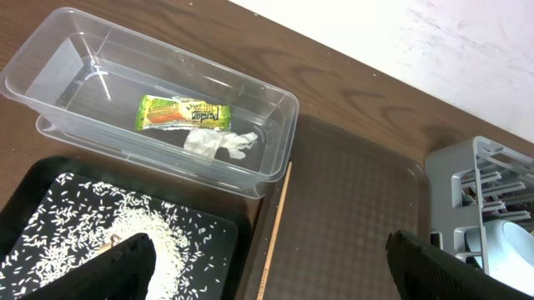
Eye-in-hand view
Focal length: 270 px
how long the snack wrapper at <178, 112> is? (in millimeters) Approx. 134 mm.
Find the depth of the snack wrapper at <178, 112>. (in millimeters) Approx. 409 mm.
